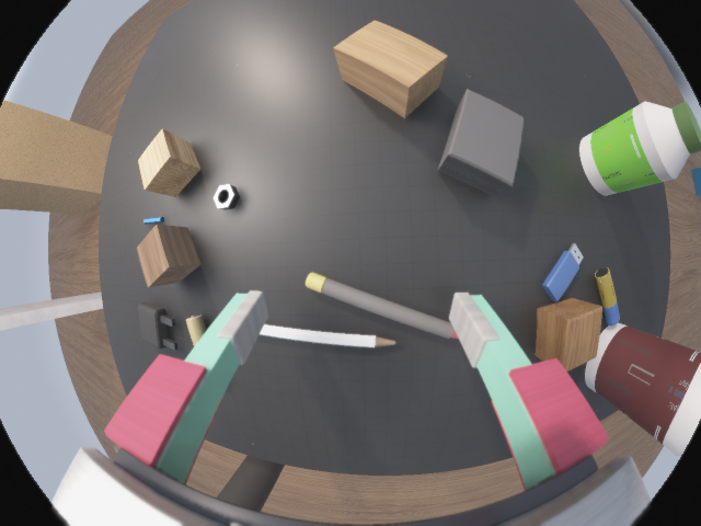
What depth does the camera see the block @ (483,145) at?
A: 102 mm
B: 332 mm
C: 184 mm
A
Estimate the distance between the camera and the pen @ (380,306).
A: 84 mm
B: 132 mm
B
distance camera the pencil @ (326,336)
A: 56 mm
B: 88 mm
C: 139 mm
D: 36 mm
C
